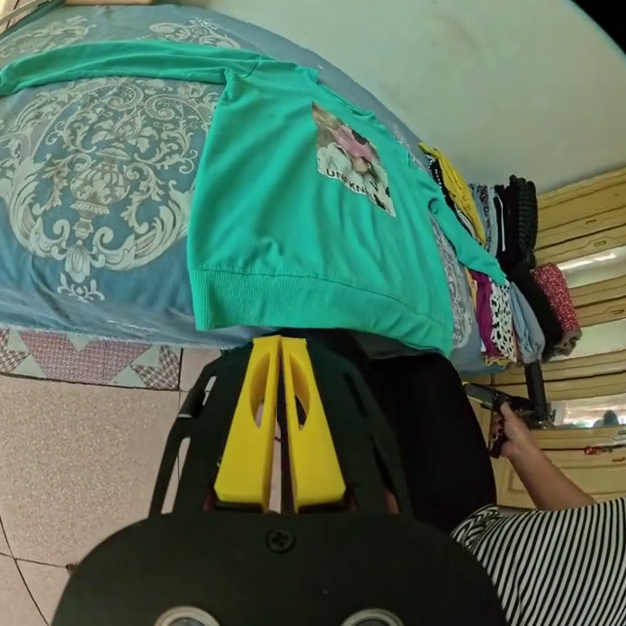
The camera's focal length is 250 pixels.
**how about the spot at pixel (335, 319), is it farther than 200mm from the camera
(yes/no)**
yes

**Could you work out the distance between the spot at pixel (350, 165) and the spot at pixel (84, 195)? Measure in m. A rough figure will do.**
0.51m

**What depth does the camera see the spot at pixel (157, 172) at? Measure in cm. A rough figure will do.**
26cm

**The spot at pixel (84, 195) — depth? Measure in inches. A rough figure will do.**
8in

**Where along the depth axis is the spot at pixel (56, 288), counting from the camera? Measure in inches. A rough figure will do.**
7in

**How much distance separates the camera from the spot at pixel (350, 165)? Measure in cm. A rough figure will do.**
53cm

